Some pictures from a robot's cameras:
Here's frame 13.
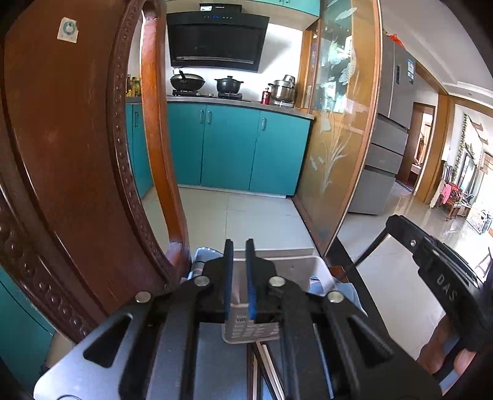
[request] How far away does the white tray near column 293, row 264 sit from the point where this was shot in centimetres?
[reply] 25.9
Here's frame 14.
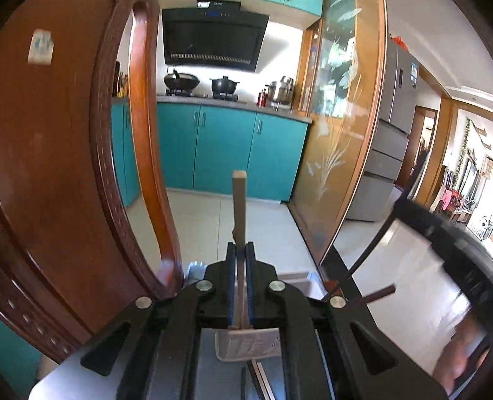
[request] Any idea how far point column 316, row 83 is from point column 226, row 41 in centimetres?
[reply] 88.5
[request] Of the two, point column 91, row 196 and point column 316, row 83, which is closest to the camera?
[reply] point column 91, row 196
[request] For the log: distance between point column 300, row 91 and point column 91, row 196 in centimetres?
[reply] 202.5
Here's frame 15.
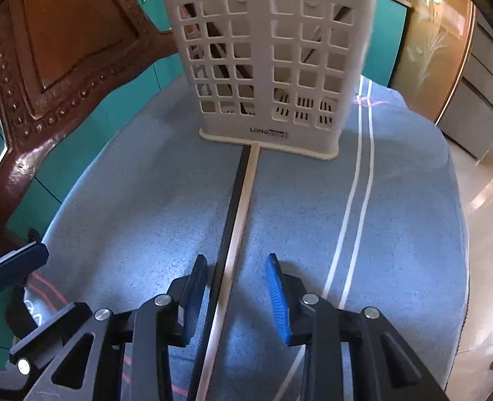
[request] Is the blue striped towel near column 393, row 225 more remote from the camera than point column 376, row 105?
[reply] No.
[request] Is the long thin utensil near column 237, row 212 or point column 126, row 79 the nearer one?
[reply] long thin utensil near column 237, row 212
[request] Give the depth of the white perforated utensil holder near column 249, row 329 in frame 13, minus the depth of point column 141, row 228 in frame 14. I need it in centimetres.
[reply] -90.3
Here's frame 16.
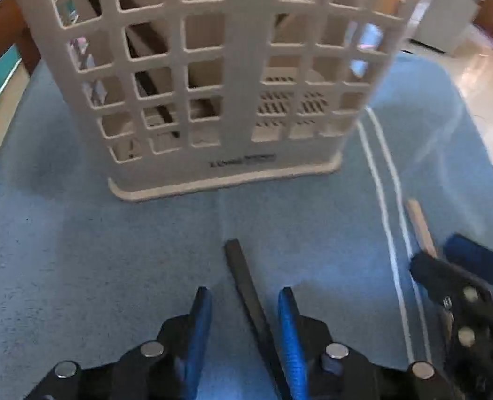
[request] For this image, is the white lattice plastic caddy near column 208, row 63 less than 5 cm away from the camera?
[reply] No.
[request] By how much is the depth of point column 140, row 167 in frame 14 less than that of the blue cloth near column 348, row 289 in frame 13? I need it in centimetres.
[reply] 8.8
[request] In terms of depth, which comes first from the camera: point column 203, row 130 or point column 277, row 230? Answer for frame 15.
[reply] point column 277, row 230
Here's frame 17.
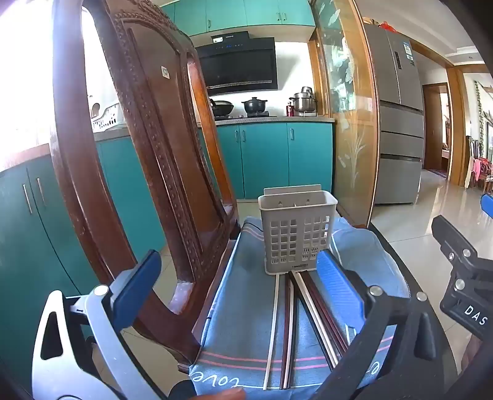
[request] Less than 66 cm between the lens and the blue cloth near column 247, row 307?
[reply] Yes.
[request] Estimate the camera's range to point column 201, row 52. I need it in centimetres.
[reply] 152.8
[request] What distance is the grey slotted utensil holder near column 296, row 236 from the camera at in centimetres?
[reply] 34.9
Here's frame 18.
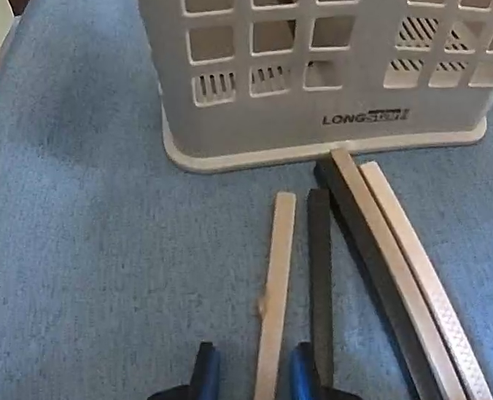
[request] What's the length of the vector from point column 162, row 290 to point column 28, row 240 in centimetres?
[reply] 4.8
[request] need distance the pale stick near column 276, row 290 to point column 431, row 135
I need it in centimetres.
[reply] 9.1
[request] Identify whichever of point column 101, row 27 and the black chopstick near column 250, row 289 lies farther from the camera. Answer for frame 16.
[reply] black chopstick near column 250, row 289
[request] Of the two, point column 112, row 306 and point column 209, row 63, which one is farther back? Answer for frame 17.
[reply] point column 209, row 63
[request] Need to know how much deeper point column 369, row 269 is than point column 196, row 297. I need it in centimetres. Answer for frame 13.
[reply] 95.5
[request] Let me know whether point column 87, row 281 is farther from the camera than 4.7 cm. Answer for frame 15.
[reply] Yes.
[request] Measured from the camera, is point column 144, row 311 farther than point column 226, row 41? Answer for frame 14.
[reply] No.
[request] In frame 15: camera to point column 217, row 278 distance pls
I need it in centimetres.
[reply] 12.1
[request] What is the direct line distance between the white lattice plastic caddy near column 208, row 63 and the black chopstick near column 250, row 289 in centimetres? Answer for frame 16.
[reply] 9.4
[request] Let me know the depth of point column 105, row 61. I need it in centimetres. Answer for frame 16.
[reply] 7.7
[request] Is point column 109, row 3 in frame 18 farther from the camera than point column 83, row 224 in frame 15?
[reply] Yes.
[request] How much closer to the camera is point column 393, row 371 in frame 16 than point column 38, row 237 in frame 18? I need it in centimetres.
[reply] 6.8
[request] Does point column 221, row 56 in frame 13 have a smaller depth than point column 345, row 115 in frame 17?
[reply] No.
